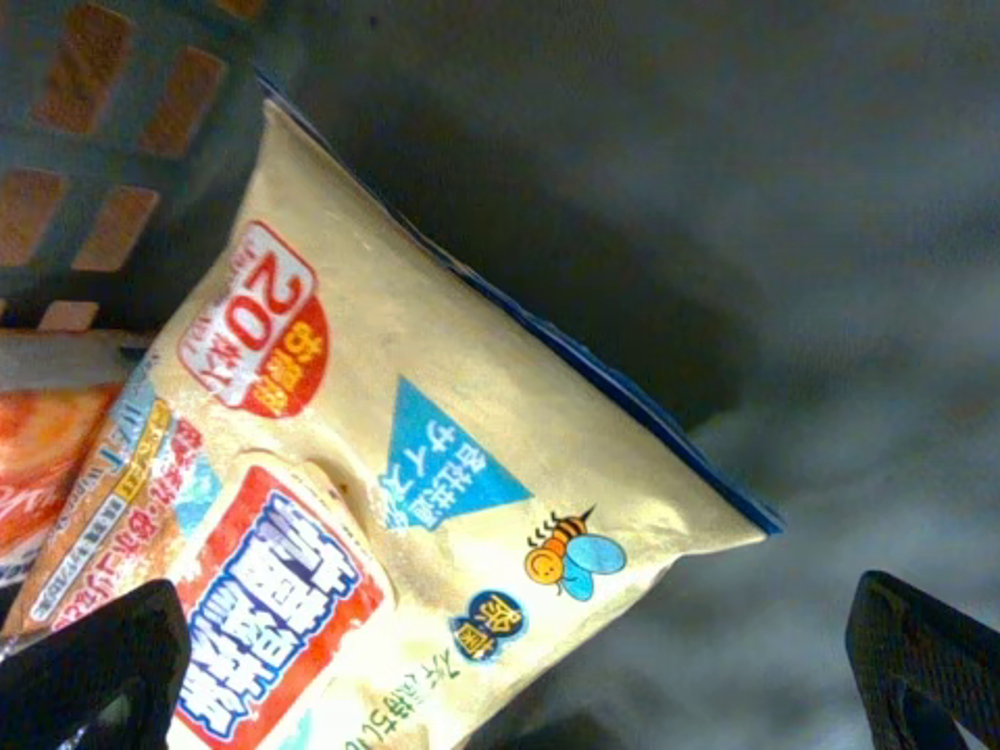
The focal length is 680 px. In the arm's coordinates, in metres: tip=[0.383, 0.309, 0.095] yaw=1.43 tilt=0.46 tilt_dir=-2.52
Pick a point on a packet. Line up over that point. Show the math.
Packet: pixel (23, 386)
Going straight down, the gripper lands at: (574, 538)
Gap right in the picture ~ -0.120 m
Gap up in the picture ~ 0.023 m
Picture right, in the arm's axes = (cos(yaw), sin(yaw)) = (cos(1.43), sin(1.43)) = (0.140, 0.990)
Picture up, in the arm's axes = (-sin(yaw), cos(yaw)) = (-0.990, 0.140)
Move = gap right * picture right + gap up * picture up = -0.120 * (0.140, 0.990) + 0.023 * (-0.990, 0.140) = (-0.040, -0.116) m
Goal = tip + move = (0.383, 0.309) + (-0.040, -0.116) = (0.343, 0.193) m
Length of the move = sqrt((-0.040)**2 + (-0.116)**2) = 0.123 m
Lined up already (within 0.02 m)? 0.123 >= 0.02, so no
